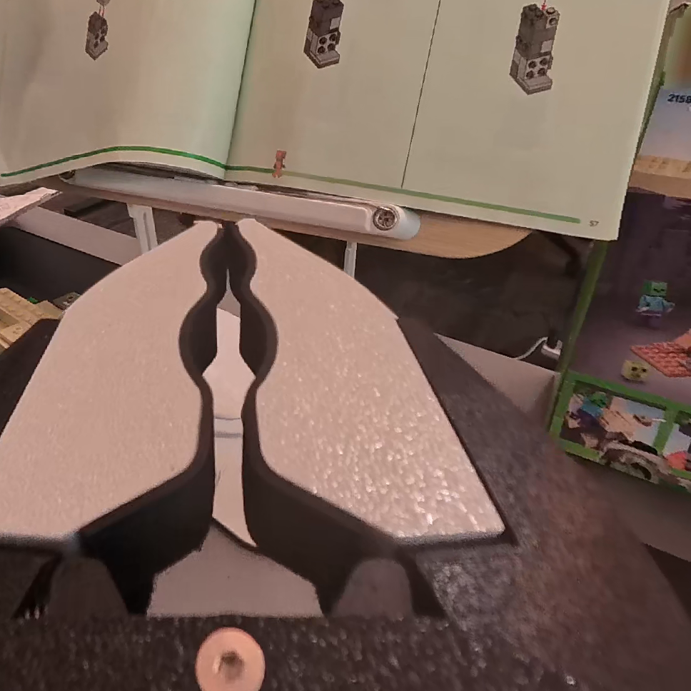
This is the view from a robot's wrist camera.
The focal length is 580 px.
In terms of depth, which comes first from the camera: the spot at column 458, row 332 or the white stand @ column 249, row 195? the white stand @ column 249, row 195
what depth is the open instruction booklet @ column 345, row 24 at 27.4 centimeters
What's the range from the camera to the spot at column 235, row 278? 11.5 centimeters
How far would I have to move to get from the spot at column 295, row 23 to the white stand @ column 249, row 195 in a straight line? 9.2 centimeters
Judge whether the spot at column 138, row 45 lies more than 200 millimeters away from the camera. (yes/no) yes
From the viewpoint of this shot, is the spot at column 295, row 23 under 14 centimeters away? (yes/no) no
